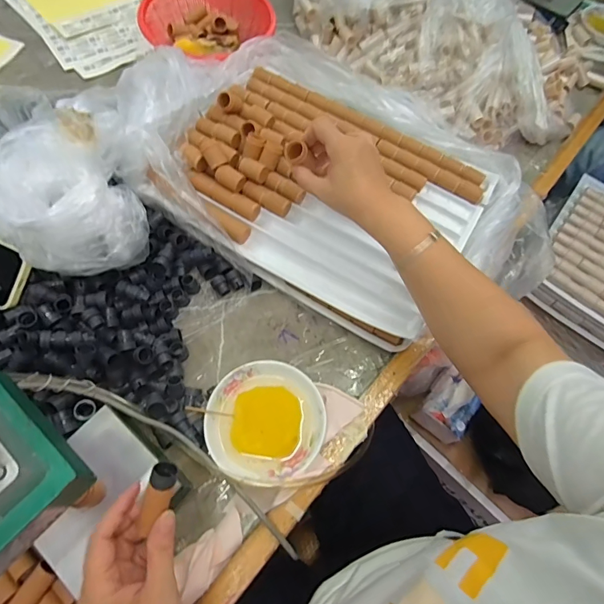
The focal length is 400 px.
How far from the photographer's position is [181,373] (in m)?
0.490

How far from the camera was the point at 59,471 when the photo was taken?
0.241 m

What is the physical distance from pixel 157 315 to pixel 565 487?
0.453 meters

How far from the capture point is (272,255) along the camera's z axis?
0.517 meters

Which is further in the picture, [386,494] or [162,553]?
[386,494]

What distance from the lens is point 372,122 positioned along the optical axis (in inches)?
24.30

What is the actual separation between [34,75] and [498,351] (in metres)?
0.882

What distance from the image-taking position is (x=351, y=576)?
406mm

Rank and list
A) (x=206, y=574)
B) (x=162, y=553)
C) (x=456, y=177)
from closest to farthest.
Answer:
1. (x=162, y=553)
2. (x=206, y=574)
3. (x=456, y=177)

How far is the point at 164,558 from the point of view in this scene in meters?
0.309

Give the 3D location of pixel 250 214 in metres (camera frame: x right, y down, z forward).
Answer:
(-0.068, -0.117, 0.527)

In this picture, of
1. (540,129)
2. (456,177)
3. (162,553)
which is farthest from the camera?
(540,129)

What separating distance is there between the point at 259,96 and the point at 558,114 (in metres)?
0.518

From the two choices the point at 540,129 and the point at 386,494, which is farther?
the point at 540,129

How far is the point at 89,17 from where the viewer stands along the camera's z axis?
791 mm

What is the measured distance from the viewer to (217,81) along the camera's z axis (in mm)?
586

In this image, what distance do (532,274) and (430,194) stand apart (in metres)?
0.182

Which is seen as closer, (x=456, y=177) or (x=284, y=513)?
(x=284, y=513)

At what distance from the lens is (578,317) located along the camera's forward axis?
74.5 cm

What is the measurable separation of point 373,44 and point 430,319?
0.577 m

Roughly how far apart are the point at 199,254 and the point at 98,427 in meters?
0.240

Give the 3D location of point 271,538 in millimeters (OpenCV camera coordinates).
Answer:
(-31, 239, 404)

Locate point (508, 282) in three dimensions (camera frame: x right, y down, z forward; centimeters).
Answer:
(28.5, -2.7, 54.4)
